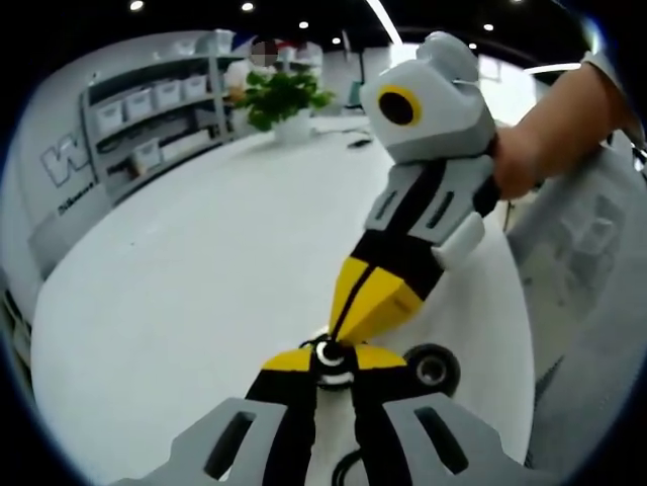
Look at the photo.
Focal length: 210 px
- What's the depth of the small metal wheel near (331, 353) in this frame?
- 120 millimetres
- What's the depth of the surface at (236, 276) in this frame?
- 204 millimetres
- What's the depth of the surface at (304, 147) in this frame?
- 646 millimetres
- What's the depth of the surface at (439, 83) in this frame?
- 75 millimetres
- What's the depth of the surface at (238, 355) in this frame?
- 137 millimetres
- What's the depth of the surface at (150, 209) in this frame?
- 421 millimetres
